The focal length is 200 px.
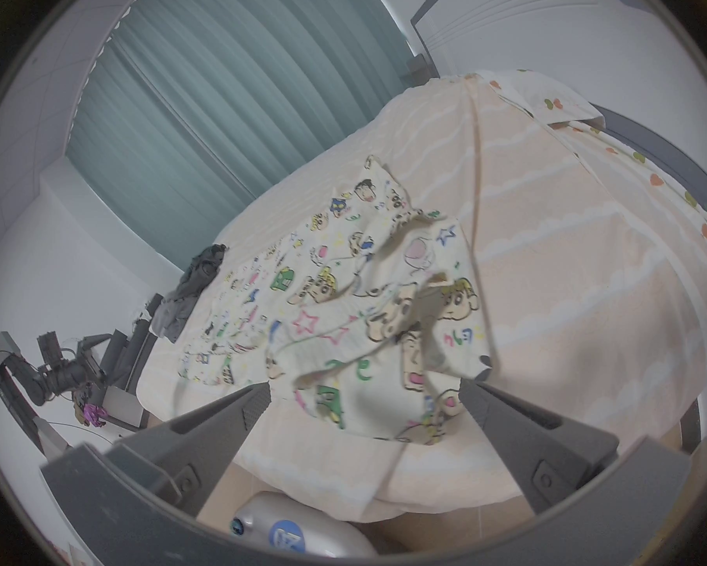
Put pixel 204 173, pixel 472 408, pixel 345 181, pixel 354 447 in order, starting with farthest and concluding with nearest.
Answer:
pixel 204 173
pixel 345 181
pixel 354 447
pixel 472 408

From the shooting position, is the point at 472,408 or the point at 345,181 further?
the point at 345,181

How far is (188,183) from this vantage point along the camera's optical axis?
4.733 ft

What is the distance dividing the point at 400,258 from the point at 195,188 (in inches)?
85.67

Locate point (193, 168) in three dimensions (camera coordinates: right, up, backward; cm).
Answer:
(-141.9, 101.0, -135.9)

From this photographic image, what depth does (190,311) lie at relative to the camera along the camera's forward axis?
64.4 cm

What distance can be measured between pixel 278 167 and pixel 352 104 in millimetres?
766

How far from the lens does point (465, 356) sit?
130 millimetres

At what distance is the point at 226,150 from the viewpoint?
1321 millimetres

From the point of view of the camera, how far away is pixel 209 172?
1.42 m

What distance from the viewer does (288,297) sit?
1.012ft

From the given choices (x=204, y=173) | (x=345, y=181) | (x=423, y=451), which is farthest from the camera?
(x=204, y=173)

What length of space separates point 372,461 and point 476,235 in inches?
8.69

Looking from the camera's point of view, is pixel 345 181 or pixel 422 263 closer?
pixel 422 263

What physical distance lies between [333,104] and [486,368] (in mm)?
1728

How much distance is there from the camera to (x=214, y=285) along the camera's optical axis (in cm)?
64.9

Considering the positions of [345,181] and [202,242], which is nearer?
[345,181]

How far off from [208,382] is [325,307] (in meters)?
0.30

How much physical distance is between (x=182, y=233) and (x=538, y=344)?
8.958 feet

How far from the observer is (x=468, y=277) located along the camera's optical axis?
15.7 cm

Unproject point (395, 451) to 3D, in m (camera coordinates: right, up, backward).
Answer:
(0.030, -0.122, -0.119)

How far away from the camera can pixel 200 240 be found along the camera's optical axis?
6.309ft

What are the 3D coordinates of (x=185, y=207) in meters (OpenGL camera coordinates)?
(-1.691, 0.757, -1.609)
